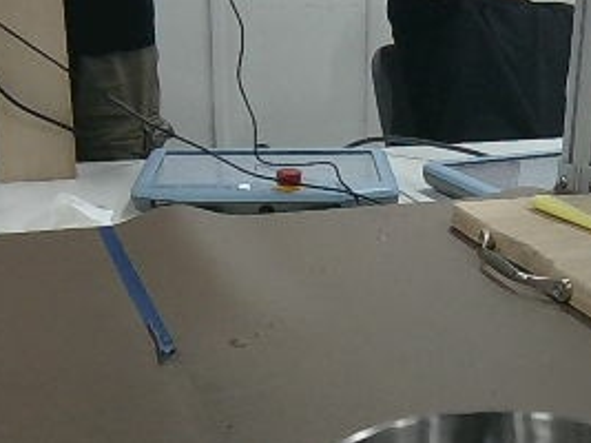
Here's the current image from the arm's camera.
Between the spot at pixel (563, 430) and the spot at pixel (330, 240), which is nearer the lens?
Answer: The spot at pixel (563, 430)
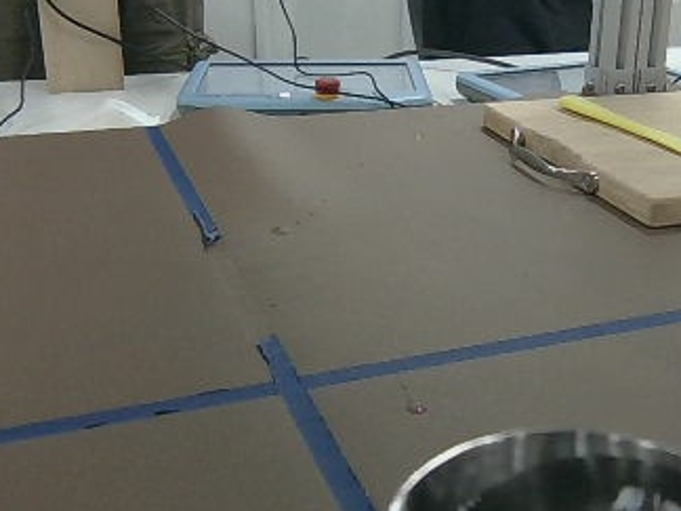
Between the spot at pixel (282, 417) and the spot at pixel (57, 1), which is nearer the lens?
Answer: The spot at pixel (282, 417)
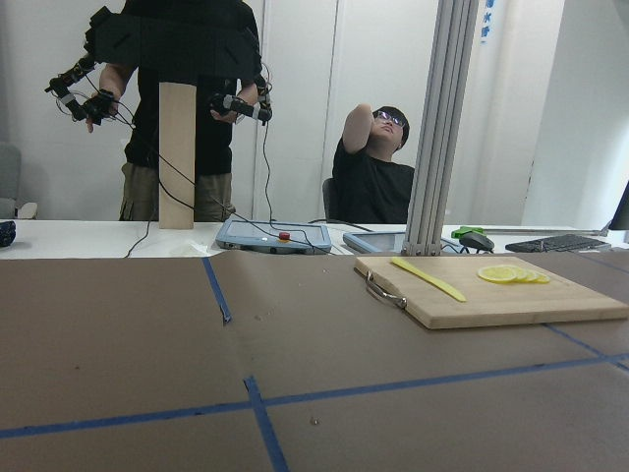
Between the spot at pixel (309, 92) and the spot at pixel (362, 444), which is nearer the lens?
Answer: The spot at pixel (362, 444)
